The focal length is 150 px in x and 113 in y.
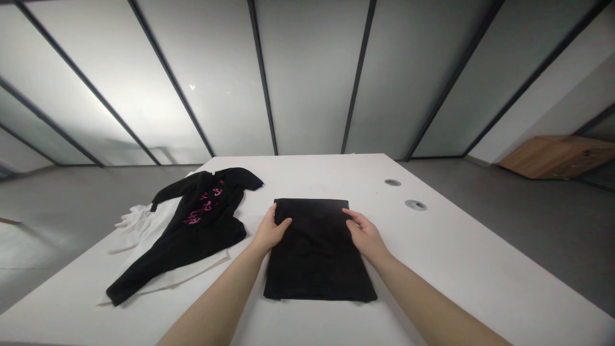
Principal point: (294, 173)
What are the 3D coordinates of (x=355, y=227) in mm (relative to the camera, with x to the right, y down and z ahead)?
(162, 189, 396)

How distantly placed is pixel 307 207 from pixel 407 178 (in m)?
0.601

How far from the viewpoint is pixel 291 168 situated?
0.866 m

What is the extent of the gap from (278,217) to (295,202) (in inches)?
3.08

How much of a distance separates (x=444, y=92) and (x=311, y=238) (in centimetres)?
256.4

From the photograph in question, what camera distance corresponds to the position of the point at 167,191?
0.630 meters

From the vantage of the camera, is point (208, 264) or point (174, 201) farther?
point (174, 201)

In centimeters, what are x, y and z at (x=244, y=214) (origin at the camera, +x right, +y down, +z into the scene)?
(-18.8, 20.2, 56.7)

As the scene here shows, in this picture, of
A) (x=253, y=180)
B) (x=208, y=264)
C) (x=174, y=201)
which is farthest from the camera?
(x=253, y=180)

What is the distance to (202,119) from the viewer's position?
6.705 feet

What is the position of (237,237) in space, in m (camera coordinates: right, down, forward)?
(-0.177, 0.262, 0.462)

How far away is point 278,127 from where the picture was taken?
2.118 meters

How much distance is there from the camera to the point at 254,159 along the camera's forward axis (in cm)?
100.1

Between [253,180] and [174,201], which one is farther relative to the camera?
[253,180]

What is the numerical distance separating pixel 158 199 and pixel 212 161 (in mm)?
464

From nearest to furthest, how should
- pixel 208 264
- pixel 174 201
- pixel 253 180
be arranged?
pixel 208 264 < pixel 174 201 < pixel 253 180

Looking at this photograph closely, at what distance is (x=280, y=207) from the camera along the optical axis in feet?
1.557

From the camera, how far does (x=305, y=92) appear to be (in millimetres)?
1735

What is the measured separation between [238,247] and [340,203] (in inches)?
13.92

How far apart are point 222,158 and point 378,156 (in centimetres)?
105.2

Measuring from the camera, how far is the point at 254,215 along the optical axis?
1.823 feet

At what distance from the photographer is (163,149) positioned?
2607 millimetres
